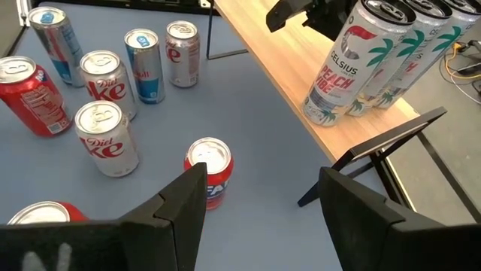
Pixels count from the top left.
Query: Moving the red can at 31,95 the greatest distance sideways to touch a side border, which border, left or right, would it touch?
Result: Right
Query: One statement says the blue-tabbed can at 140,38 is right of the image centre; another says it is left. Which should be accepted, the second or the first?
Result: The second
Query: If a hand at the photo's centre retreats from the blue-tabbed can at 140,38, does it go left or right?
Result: Right
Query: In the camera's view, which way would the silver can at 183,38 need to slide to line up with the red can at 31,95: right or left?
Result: Left
